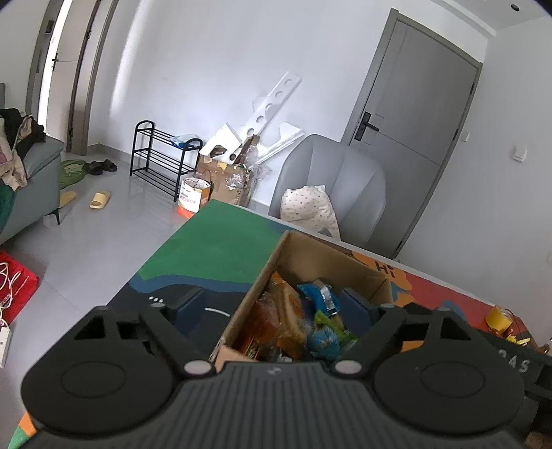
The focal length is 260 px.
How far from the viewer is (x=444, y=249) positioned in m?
1.451

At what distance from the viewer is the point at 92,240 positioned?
128.2cm

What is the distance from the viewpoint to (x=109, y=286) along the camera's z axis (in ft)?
3.607

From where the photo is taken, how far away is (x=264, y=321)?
24.4 centimetres

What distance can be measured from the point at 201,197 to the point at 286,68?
116.9 centimetres

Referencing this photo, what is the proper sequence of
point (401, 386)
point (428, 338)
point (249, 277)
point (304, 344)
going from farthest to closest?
point (249, 277), point (304, 344), point (428, 338), point (401, 386)

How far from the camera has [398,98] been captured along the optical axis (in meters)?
1.596

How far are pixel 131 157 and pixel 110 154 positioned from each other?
50.2 centimetres

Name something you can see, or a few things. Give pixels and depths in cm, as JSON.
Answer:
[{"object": "mat", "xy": [221, 245], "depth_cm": 44.6}]

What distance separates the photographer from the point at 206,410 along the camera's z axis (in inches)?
1.71

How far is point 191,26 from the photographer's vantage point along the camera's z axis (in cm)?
159.9

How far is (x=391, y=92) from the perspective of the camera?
1588 millimetres

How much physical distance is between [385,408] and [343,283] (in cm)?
31.0

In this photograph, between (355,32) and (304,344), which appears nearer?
(304,344)

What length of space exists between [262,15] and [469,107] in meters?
1.811

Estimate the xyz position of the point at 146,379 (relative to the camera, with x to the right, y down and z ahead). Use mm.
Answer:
(-31, 36, 50)

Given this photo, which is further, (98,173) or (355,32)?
(98,173)

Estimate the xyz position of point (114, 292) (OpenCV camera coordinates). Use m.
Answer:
(-0.791, 0.304, 1.080)
